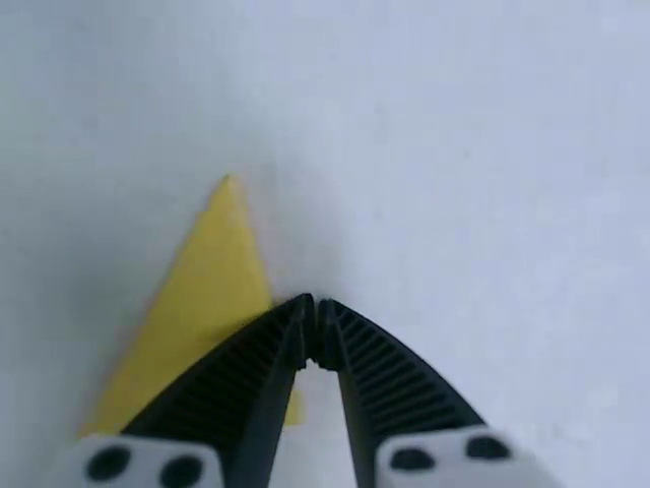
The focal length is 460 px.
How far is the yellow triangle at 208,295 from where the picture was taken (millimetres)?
139 millimetres
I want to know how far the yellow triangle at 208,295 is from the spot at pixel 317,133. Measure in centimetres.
5.8 centimetres
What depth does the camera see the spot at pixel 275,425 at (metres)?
0.105 metres
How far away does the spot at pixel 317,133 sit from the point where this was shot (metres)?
0.127 metres
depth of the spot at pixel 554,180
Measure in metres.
0.132 metres
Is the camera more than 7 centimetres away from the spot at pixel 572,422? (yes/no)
Yes
